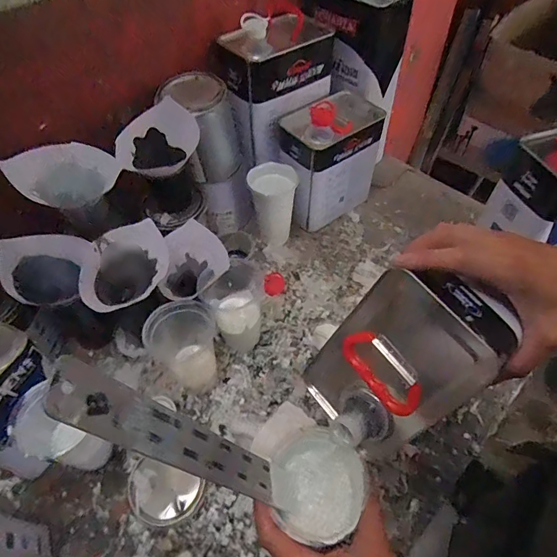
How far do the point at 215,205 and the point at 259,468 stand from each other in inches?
20.21

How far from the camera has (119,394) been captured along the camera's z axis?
0.744 feet

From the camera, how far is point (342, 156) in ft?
2.322

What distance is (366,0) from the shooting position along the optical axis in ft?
2.219

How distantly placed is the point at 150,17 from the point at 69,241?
338mm

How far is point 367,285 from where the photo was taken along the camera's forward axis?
2.368 feet

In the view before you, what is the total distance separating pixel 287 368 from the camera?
619 mm

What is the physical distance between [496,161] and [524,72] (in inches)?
8.67

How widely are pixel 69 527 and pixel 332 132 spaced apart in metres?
0.659

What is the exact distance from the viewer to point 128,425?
0.225 metres

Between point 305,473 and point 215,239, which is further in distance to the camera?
point 215,239

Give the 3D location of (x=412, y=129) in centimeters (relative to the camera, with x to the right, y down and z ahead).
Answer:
(35.9, -39.9, 112.1)

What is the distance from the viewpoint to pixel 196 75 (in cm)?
62.7

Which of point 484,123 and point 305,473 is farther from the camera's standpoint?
point 484,123

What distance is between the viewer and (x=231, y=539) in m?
0.490

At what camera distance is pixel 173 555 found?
478mm

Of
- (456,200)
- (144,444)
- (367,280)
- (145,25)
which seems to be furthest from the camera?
(456,200)

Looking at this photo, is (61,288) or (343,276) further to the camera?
(343,276)

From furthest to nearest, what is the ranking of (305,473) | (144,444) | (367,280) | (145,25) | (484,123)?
(484,123), (367,280), (145,25), (305,473), (144,444)

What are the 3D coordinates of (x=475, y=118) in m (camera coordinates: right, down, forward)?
(0.496, -0.402, 1.053)

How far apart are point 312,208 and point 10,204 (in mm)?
469

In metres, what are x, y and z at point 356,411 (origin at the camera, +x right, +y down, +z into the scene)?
(0.067, 0.114, 0.357)

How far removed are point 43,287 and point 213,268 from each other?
0.232m
